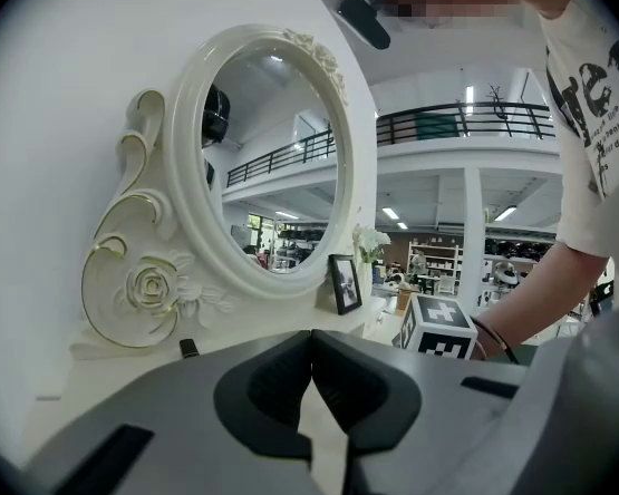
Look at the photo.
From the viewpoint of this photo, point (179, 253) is 18.4 cm away.
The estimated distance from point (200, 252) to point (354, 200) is 50.7 cm.
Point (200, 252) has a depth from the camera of 20.1 cm.
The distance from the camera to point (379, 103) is 305.4 cm.
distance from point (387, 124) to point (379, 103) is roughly 83.9 cm
